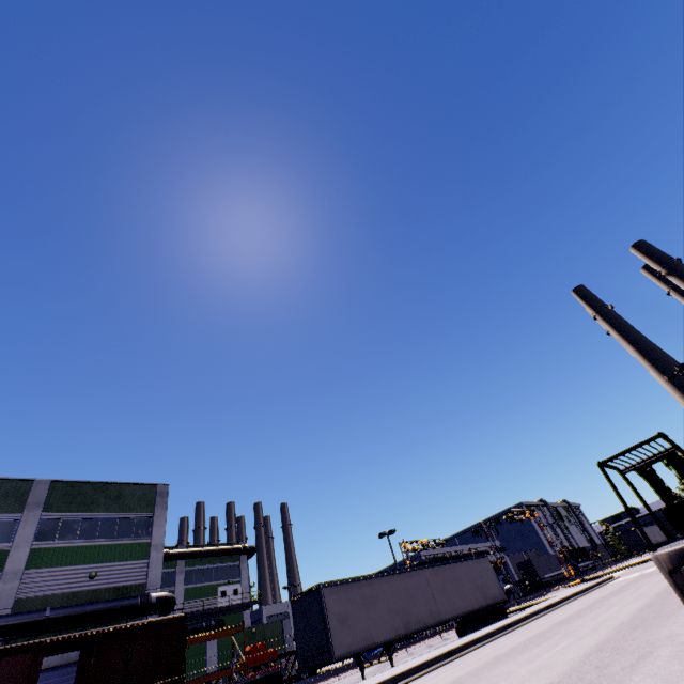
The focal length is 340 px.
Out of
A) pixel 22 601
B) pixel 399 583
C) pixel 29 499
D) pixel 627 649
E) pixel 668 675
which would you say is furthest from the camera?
pixel 29 499

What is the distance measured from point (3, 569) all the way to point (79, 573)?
394 centimetres

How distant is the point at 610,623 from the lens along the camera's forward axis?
9141mm

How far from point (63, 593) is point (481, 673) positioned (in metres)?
25.6

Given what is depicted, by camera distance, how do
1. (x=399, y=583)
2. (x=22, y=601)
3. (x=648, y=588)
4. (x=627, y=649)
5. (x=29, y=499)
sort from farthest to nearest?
(x=29, y=499) > (x=22, y=601) > (x=399, y=583) > (x=648, y=588) > (x=627, y=649)

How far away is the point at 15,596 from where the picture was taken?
65.2ft

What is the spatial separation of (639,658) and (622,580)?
25.2m

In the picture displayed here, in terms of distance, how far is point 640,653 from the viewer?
18.4ft

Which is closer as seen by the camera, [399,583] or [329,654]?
[329,654]

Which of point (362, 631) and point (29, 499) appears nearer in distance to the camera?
point (362, 631)

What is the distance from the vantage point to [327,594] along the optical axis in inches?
630

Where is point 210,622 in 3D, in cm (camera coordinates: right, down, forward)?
(-1393, 2961, 3609)

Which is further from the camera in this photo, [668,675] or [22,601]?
[22,601]

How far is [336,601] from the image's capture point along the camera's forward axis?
16.0 metres

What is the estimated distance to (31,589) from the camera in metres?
20.6

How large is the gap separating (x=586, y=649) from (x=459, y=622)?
19.0 m

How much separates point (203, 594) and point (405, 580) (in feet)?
106

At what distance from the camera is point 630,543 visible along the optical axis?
54.3 meters

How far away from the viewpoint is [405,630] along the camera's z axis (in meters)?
17.2

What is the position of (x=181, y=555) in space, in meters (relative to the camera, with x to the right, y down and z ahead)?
(-18.46, 24.47, 39.25)

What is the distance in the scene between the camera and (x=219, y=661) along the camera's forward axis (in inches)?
1195

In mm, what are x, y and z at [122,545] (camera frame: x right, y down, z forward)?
(-15864, 14706, 24703)

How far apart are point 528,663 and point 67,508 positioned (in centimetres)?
2900
